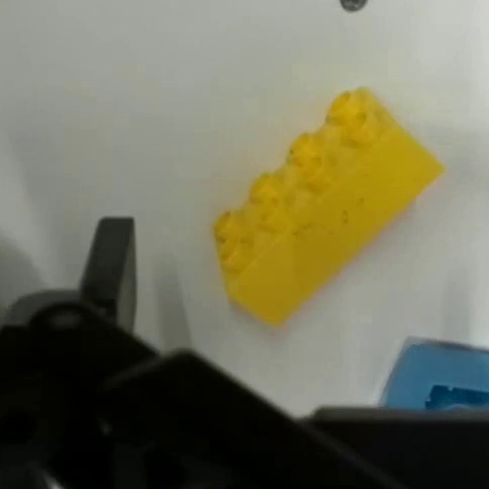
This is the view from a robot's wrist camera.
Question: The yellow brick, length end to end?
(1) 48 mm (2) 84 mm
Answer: 2

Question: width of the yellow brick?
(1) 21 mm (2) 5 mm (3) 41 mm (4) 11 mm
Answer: 3

